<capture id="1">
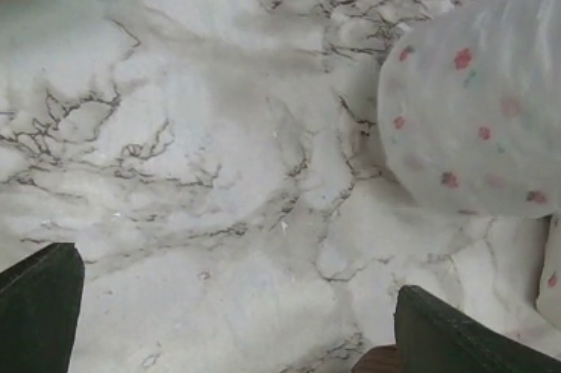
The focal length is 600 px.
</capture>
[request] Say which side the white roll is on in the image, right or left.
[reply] right
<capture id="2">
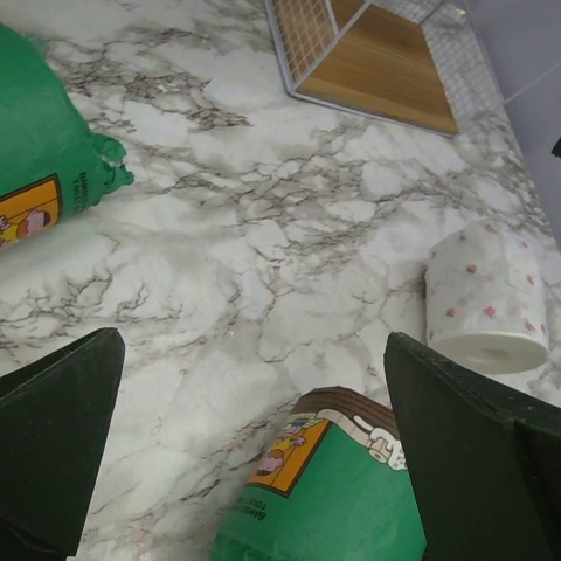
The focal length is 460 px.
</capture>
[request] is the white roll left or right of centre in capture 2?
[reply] right
